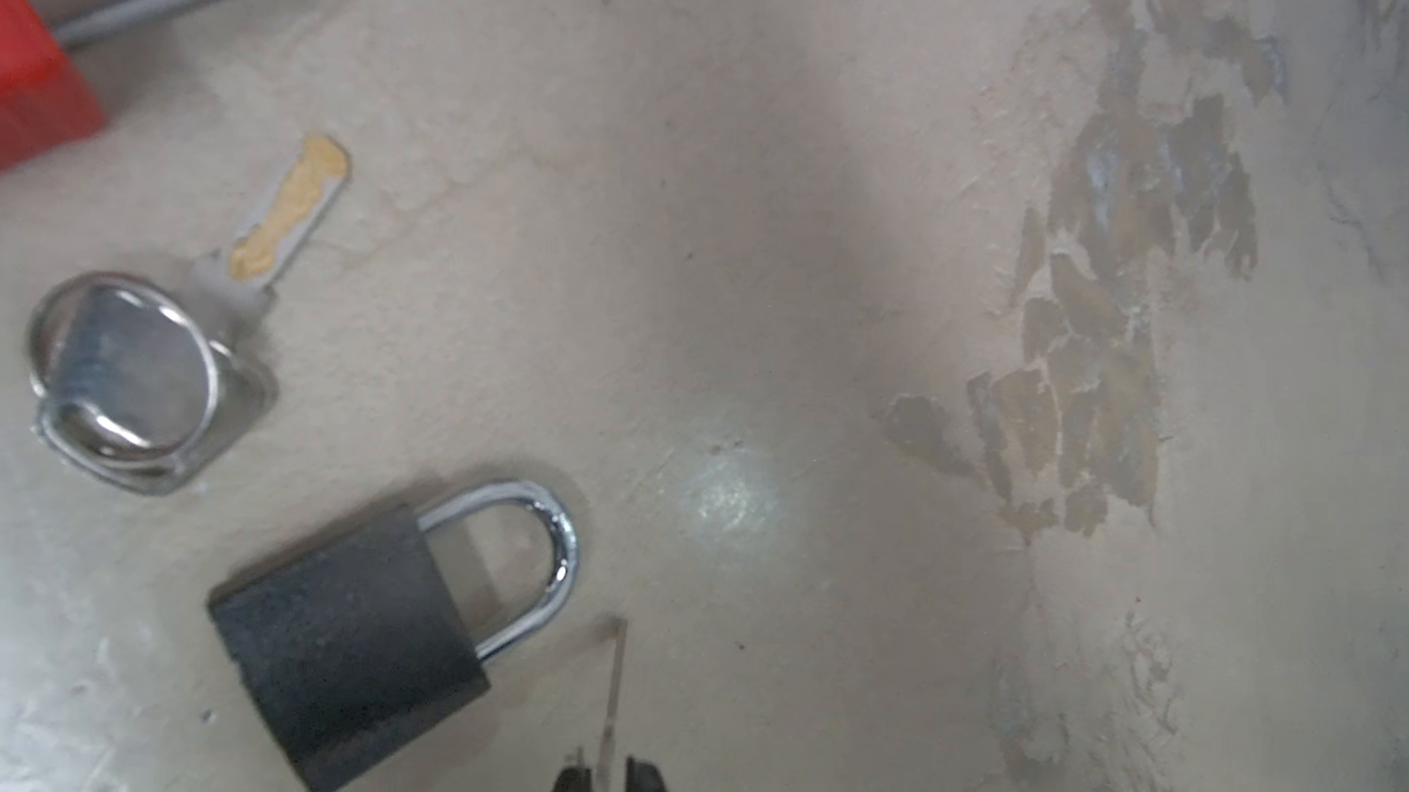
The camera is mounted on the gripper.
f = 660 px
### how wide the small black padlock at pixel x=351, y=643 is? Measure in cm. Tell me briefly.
Looks like 3.1 centimeters.

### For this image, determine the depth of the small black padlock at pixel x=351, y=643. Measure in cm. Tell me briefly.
Estimated at 9.1 centimeters.

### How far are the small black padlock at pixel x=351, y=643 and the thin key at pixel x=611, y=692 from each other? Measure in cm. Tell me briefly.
Just about 5.2 centimeters.

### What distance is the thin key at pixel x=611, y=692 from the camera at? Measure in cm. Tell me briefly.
12.3 centimeters, roughly.

